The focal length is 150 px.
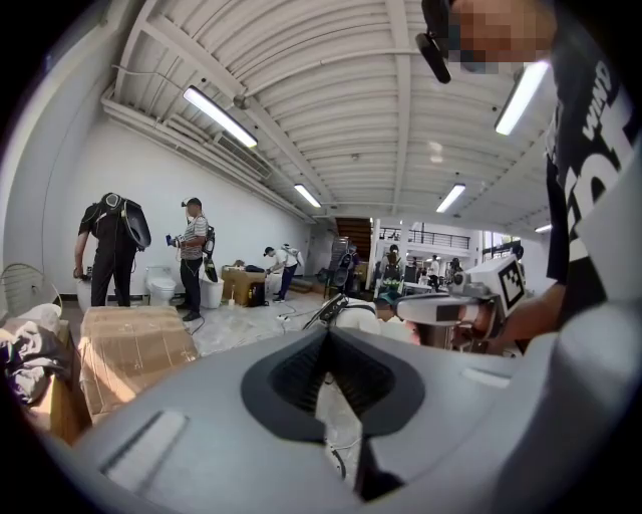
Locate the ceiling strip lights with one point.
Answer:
[223, 116]

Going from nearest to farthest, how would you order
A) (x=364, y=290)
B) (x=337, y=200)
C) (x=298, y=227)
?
1. (x=337, y=200)
2. (x=364, y=290)
3. (x=298, y=227)

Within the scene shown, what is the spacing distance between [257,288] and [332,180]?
2.745 metres

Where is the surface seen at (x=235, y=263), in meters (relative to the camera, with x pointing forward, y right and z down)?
(3.108, -2.025, 0.190)

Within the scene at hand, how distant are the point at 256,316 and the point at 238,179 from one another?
2.634m

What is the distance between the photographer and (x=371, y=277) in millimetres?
4563

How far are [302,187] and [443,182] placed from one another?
9.139 ft

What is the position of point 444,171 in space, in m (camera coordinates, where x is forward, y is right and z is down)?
(1.977, 2.060, -1.444)

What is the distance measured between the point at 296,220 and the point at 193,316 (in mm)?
4178

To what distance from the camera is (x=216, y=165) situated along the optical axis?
206.6cm

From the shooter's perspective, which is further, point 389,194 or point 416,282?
point 416,282

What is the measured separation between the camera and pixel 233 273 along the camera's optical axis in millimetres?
2669

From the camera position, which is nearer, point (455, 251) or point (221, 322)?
point (221, 322)

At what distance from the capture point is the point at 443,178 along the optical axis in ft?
7.061

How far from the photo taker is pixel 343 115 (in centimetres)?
147.7

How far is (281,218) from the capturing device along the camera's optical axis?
14.420ft

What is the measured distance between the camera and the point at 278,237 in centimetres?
438.2

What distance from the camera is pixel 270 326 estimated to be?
1997mm
